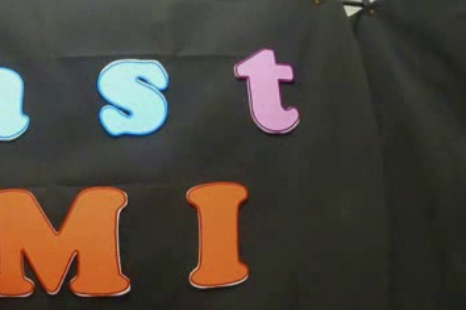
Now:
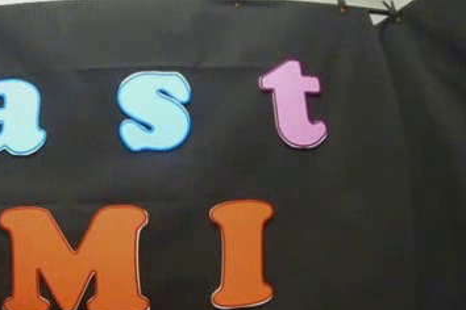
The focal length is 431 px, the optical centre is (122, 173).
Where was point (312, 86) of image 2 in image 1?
[286, 74]
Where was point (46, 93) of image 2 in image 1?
[29, 81]
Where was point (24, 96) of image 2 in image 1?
[8, 83]
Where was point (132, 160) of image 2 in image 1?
[112, 145]
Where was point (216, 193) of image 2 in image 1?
[193, 176]
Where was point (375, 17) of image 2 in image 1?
[349, 9]
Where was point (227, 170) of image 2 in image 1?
[203, 154]
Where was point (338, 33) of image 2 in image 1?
[312, 24]
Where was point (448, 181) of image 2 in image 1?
[419, 167]
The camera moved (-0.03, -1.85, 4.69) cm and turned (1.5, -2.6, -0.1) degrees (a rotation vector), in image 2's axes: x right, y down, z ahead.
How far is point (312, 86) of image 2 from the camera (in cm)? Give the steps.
Same point in image 1: (286, 74)
Lens distortion: too large to triangulate
Depth ≈ 118.8 cm
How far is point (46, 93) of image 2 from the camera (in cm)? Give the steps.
Same point in image 1: (29, 81)
Lens distortion: too large to triangulate
Depth ≈ 118.3 cm
